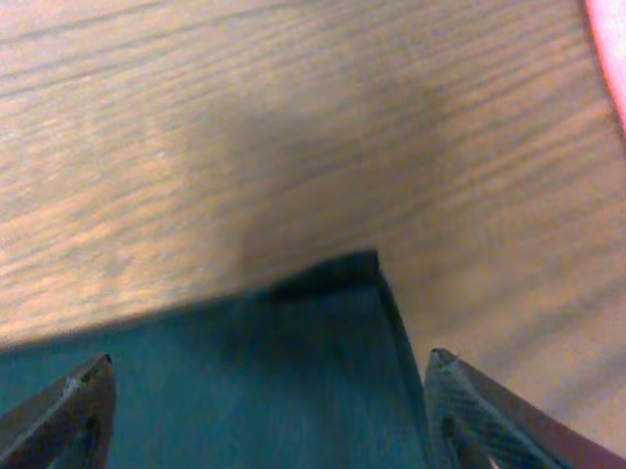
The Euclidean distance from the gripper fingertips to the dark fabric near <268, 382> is 5.9 cm.
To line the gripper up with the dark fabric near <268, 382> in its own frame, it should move 0.1 cm to the right and 4.0 cm down.
